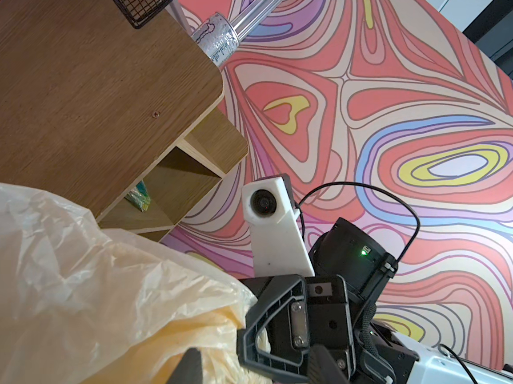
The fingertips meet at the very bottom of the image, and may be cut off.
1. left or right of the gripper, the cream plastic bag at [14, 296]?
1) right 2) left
2)
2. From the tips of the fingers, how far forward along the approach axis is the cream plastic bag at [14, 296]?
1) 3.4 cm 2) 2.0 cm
1)
